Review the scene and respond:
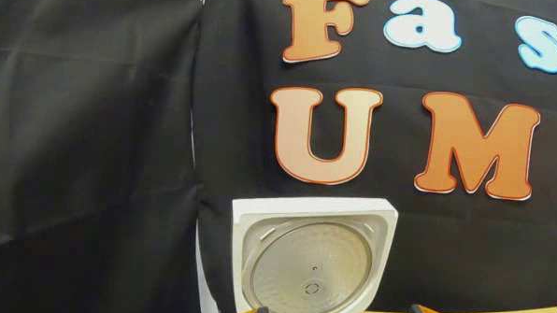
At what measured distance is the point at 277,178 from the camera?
879 millimetres

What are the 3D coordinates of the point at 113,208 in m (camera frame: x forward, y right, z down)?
(0.650, -0.415, 0.129)

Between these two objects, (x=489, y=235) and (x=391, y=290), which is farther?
(x=391, y=290)

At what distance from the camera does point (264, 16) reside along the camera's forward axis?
0.877 meters

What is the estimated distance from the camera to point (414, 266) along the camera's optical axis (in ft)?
2.324

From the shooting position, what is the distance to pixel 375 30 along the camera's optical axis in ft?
2.481

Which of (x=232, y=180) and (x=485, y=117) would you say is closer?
(x=485, y=117)

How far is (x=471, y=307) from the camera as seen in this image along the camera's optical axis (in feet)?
2.058

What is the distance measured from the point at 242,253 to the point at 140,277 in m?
0.566

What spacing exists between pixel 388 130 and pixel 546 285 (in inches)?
29.13

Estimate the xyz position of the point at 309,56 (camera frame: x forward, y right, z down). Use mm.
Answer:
(822, 79, -331)

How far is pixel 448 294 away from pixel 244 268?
0.665m

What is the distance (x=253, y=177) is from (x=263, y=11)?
61.4 centimetres

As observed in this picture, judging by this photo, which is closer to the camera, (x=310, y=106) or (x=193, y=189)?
(x=310, y=106)

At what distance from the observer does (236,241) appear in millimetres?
341

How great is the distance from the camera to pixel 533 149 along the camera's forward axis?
590 mm

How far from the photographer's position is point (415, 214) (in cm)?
71.4

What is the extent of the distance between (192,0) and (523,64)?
1.073m

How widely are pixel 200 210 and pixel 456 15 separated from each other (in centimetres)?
106.2

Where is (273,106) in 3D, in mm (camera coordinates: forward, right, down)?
(882, -19, -167)

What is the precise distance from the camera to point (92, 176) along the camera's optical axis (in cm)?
58.8
